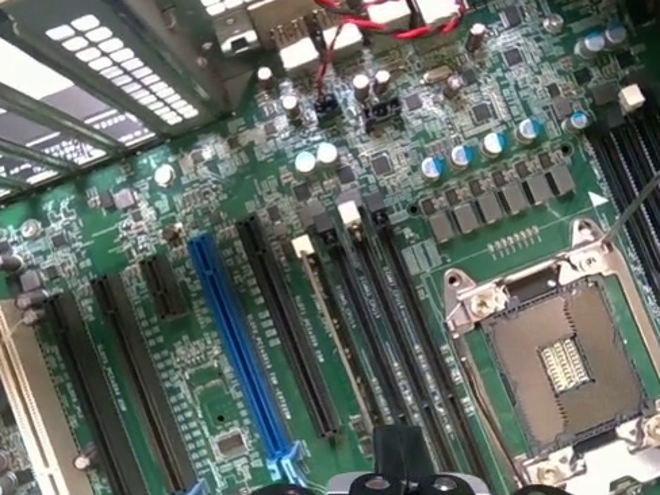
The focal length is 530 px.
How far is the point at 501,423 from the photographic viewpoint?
0.678 ft

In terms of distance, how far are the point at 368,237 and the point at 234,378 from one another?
78 mm

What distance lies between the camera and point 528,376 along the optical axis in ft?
0.676

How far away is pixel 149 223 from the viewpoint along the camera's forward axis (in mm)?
220

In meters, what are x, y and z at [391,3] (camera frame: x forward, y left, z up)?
(0.188, -0.022, 0.088)

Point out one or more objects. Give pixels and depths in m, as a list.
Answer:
- ram (333, 330): 0.210 m

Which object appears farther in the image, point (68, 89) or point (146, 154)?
point (146, 154)

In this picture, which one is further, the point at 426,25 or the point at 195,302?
the point at 195,302

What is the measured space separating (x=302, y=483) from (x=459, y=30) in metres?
0.188

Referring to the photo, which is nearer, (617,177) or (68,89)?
(68,89)

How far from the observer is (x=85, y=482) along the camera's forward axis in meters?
0.212

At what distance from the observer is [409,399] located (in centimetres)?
21.0

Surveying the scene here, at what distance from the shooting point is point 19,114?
0.521 feet

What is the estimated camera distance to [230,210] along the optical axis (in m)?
0.218

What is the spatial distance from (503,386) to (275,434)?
3.58 inches

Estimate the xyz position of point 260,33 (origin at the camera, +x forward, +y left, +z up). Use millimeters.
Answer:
(201, 26, 81)

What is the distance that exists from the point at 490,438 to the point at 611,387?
0.171ft

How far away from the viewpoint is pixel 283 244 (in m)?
0.216
